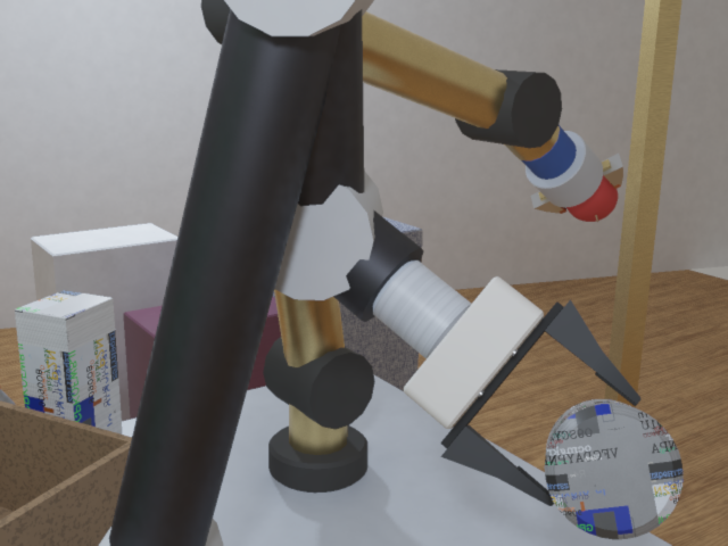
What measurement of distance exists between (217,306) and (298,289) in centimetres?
7.6

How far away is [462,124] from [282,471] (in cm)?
45.3

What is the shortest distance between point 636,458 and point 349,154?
9.87 inches

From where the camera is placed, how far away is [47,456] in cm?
81.7

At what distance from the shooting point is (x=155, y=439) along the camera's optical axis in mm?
532

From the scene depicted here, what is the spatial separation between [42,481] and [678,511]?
2.174m

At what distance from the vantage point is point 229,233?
0.488 meters

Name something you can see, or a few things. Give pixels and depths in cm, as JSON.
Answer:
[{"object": "jar", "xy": [612, 469], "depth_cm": 48.2}, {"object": "box", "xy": [71, 358], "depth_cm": 85.5}]

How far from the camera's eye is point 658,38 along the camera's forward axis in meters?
1.847

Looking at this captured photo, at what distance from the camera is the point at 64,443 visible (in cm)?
80.1

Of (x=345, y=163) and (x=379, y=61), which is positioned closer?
(x=345, y=163)

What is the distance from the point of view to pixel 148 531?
0.548m

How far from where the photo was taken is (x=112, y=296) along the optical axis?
220.9 cm

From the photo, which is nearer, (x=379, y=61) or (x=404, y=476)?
(x=379, y=61)

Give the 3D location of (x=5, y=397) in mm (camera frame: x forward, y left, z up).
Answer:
(918, 391, -136)

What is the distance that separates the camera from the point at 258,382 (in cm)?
211.0

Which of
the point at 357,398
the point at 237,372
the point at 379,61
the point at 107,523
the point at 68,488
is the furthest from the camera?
the point at 357,398

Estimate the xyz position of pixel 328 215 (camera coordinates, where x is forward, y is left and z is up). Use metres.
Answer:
(0.548, 0.023, 0.037)
